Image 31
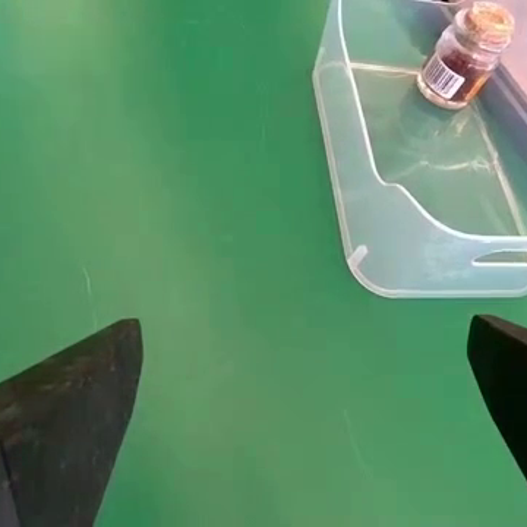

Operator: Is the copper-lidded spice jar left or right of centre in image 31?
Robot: right
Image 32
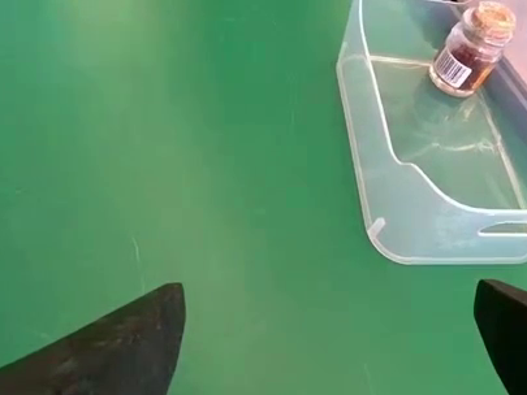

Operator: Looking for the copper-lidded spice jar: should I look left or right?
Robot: right
